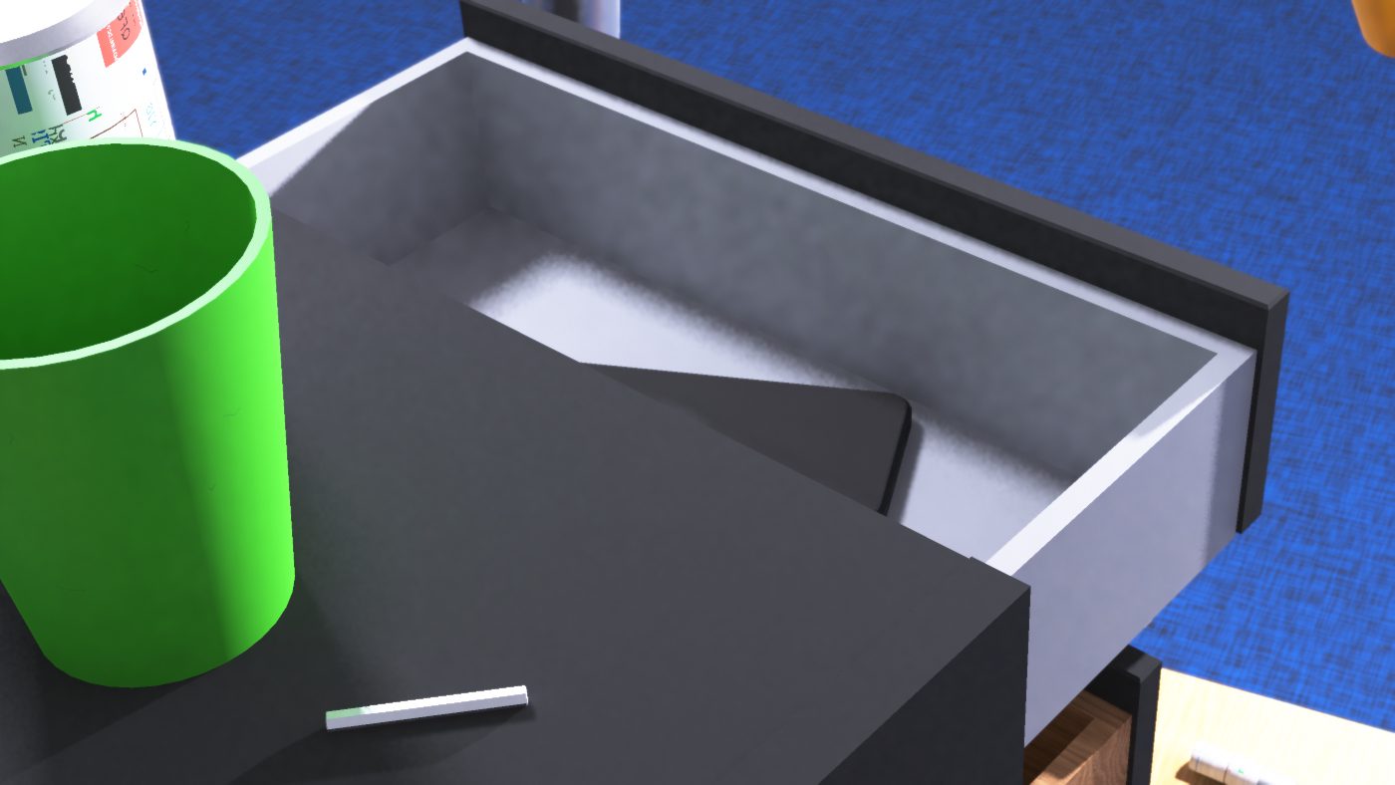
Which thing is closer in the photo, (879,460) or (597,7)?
(879,460)

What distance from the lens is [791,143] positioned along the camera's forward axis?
27.24 inches

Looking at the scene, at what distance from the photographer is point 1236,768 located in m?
0.987

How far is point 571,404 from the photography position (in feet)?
1.781

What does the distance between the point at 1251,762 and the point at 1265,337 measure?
450 millimetres

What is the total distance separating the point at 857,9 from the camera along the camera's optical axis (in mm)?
3347

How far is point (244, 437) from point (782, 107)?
0.302 meters

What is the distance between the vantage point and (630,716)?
45.2 cm

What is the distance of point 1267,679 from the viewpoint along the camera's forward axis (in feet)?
6.945

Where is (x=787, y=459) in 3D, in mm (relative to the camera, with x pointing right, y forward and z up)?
(29, 669, -22)

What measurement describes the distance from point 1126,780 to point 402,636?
0.896 ft

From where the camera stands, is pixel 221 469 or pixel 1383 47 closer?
pixel 221 469

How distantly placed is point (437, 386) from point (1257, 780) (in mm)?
573

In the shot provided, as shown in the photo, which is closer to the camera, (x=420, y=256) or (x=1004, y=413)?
(x=1004, y=413)

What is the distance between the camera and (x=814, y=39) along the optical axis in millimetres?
3276

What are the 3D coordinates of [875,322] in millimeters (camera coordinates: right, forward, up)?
(59, 695, 23)

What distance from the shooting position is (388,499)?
20.35 inches
